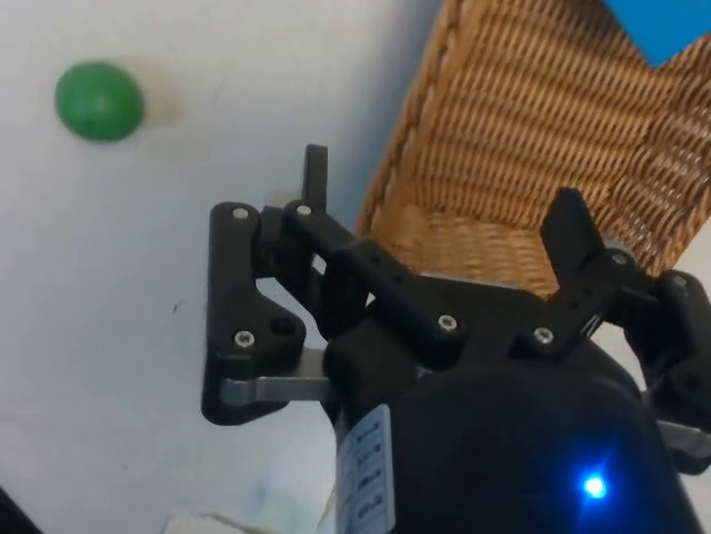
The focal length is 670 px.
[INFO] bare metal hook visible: No.
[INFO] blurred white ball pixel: Blurred white ball not found.
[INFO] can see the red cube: No.
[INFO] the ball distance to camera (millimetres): 346
